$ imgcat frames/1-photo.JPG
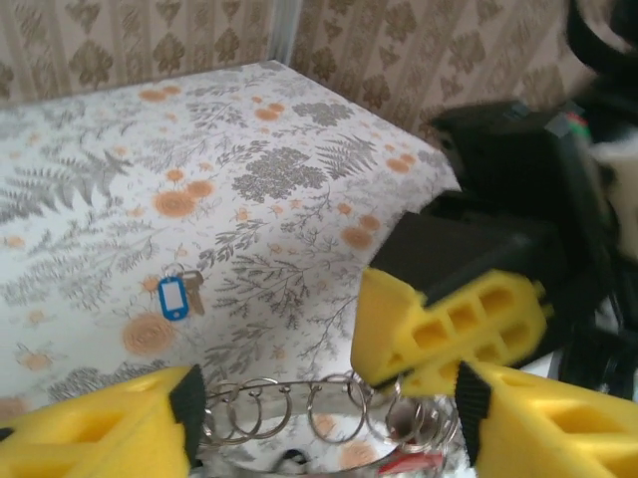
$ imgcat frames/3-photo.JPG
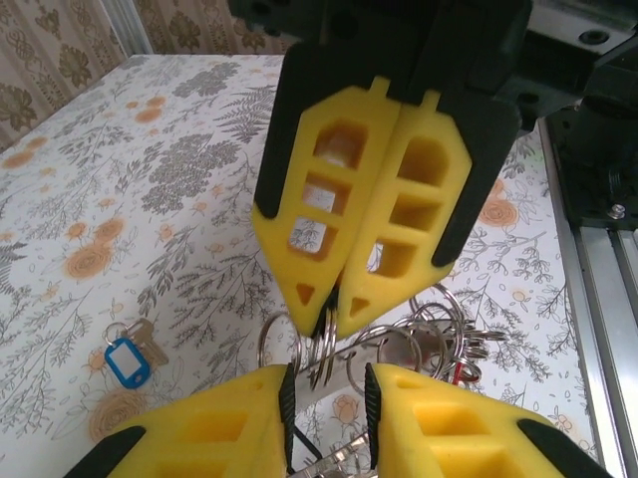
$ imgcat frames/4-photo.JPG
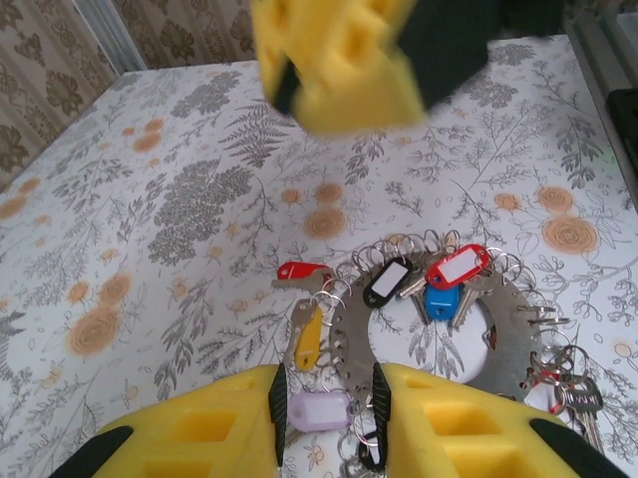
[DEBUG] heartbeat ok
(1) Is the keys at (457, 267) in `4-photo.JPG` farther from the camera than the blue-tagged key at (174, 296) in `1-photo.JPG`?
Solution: No
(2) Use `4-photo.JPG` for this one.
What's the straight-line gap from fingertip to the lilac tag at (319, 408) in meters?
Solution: 0.177 meters
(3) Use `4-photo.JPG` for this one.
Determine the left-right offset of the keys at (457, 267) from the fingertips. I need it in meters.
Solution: Right: 0.098 meters
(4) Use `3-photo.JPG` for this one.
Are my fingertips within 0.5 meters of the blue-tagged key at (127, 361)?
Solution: Yes
